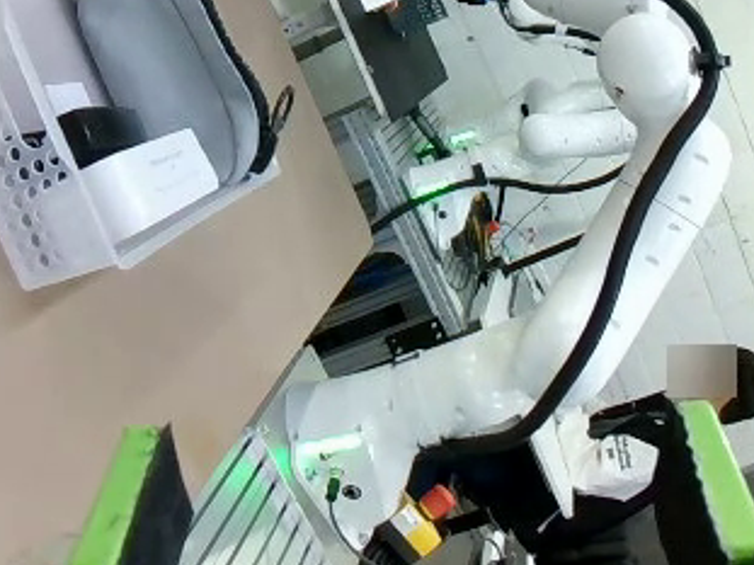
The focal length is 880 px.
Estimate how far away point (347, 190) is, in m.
1.134
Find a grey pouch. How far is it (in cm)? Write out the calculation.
Location: (168, 61)
Opposite edges: (131, 107), (225, 34)
Apparent size = √((225 − 131)² + (107 − 34)²) = 119 px
Real size ≈ 8.9 cm
Distance from the camera = focal length × real size ÷ apparent size = 880 × 8.9 ÷ 119 = 65.8 cm
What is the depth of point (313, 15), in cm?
206.2
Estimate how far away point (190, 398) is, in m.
0.598
